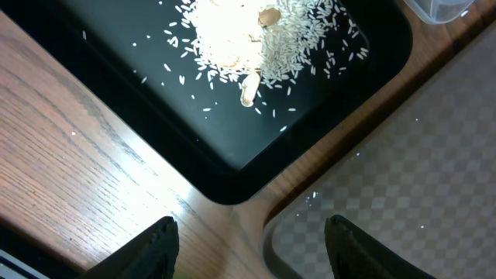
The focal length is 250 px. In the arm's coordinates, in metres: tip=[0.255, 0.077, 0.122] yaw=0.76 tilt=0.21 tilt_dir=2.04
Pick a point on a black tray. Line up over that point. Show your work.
Black tray: at (228, 149)
Going straight down, the gripper lands at: (240, 141)
Error right in the image ≈ -0.010 m
Error up in the image ≈ -0.008 m
Image right, in the arm's axes = (cos(yaw), sin(yaw)) = (cos(0.76), sin(0.76)) = (0.725, 0.689)
Image up, in the arm's axes = (-sin(yaw), cos(yaw)) = (-0.689, 0.725)
Move = error right × image right + error up × image up = -0.010 × (0.725, 0.689) + (-0.008) × (-0.689, 0.725) = (-0.002, -0.013) m
Goal = tip + move = (0.255, 0.077) + (-0.002, -0.013) = (0.253, 0.064) m
Distance to move = √((-0.002)² + (-0.013)²) = 0.013 m
Already lined up (within 0.02 m)? 0.013 < 0.02, so yes
